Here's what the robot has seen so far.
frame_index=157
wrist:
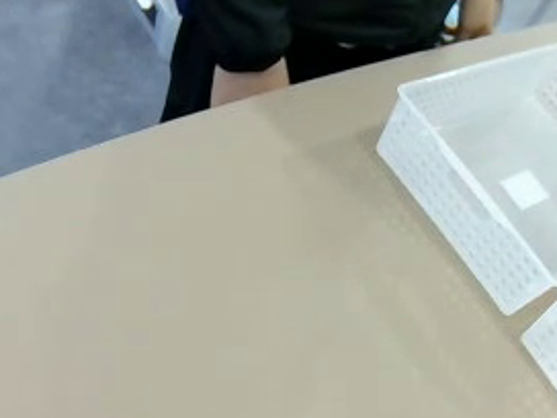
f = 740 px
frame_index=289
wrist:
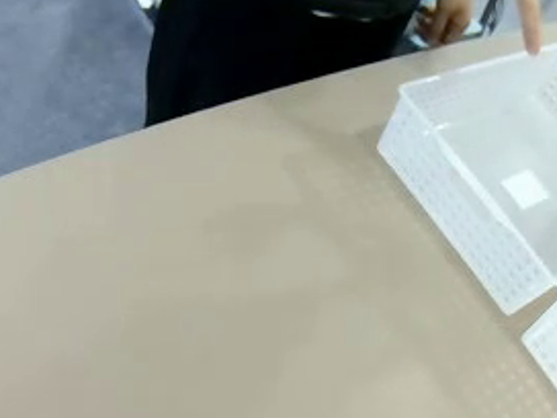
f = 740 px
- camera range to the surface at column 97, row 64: 187 centimetres
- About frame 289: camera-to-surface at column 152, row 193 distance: 56 centimetres
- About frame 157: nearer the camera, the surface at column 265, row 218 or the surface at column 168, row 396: The surface at column 168, row 396
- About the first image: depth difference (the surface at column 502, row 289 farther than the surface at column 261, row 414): 12 centimetres
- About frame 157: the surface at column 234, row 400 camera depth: 49 centimetres
